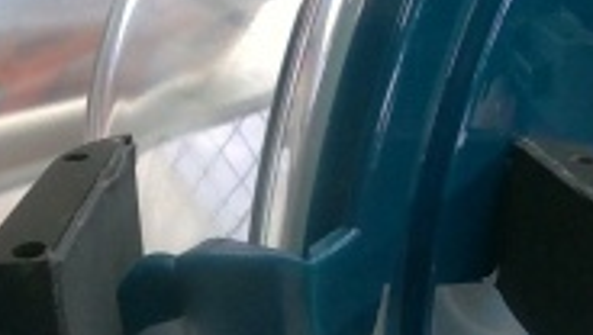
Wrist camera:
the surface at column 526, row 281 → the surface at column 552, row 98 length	39 millimeters
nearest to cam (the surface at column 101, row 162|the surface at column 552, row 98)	the surface at column 101, row 162
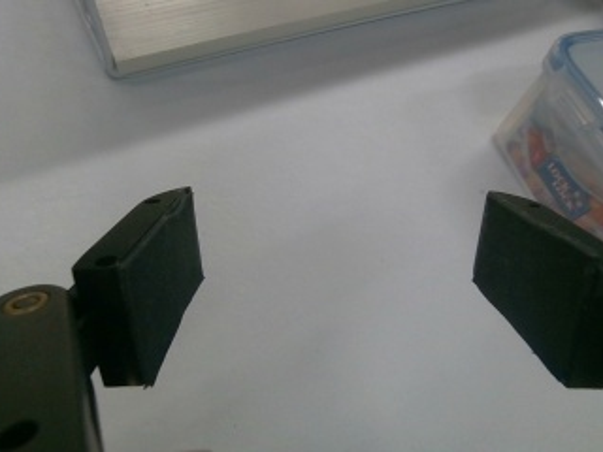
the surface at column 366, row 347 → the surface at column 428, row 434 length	43 millimeters
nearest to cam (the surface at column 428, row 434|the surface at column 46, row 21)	the surface at column 428, row 434
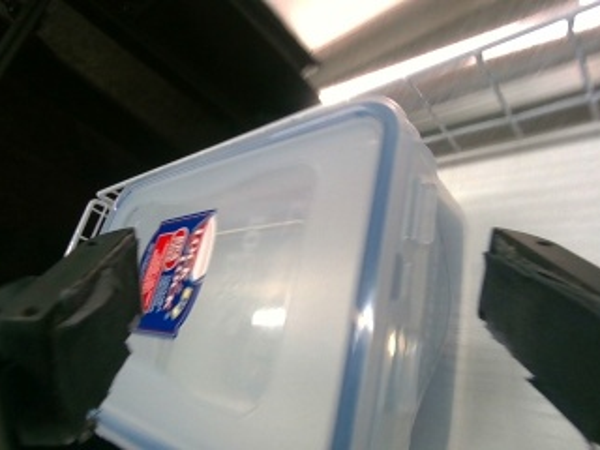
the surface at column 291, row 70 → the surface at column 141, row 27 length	464 millimeters
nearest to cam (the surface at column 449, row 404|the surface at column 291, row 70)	the surface at column 449, row 404
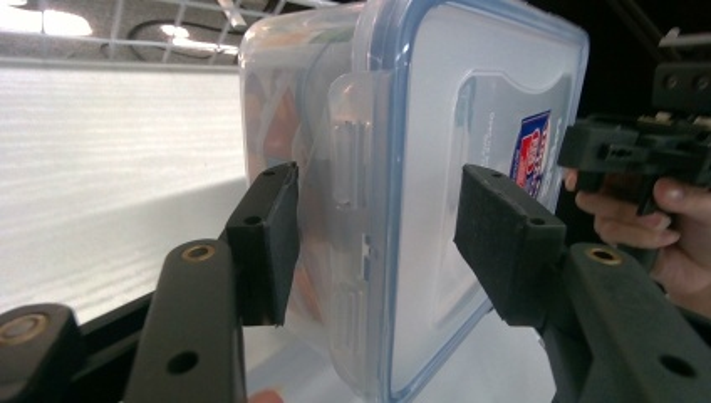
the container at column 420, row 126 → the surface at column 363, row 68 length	25 millimeters
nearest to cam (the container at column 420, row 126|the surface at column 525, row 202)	the surface at column 525, row 202
